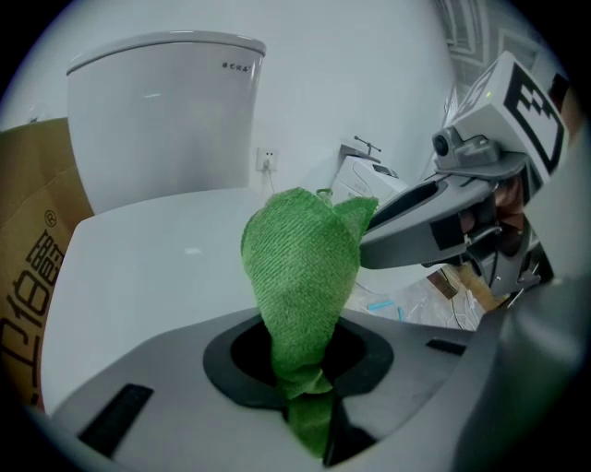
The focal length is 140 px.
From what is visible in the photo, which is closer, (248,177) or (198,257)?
(198,257)

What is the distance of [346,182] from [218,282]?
2.115 feet

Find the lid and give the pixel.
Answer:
(156, 268)

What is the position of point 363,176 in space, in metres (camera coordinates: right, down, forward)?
(0.283, -0.249, 0.518)

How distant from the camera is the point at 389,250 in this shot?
0.077 metres

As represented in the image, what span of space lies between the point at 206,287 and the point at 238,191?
0.593ft

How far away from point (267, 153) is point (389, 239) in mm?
531

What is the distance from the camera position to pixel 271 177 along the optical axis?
21.52 inches

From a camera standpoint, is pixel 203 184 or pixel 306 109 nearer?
pixel 203 184

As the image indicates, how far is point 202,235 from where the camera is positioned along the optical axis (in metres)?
0.163

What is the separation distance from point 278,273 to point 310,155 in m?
0.645

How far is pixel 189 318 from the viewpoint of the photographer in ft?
0.326

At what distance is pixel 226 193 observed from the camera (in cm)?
22.9

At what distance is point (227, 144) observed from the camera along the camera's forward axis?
0.219 m

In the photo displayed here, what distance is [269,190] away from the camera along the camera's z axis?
0.582 m

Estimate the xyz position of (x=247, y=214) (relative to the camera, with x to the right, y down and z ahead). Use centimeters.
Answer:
(-7.5, -3.5, 21.0)

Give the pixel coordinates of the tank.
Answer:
(166, 111)

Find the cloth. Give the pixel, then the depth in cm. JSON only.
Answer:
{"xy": [300, 268], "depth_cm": 5.6}

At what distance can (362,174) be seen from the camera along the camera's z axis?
0.522 metres

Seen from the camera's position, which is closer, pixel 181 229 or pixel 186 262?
pixel 186 262
